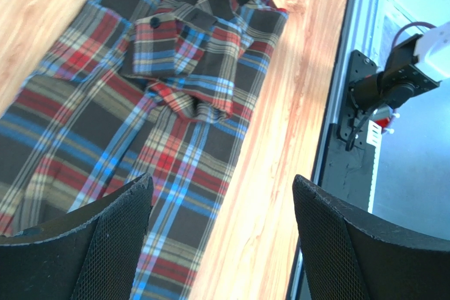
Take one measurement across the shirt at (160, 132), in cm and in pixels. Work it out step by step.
Physical size ~ 26.5 cm
Edges: (23, 85), (236, 159)
Size in pixels = sqrt((236 - 23)**2 + (159 - 85)**2) = 225 px
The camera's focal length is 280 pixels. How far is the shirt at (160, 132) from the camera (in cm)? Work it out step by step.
Depth = focal length * physical size / size in pixels = 280 * 26.5 / 225 = 33.0 cm
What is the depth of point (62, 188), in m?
0.298
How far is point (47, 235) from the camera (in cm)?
7.1
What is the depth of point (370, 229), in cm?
8.1
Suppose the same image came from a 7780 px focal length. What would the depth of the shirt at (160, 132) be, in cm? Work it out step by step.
Depth = focal length * physical size / size in pixels = 7780 * 26.5 / 225 = 916.3 cm
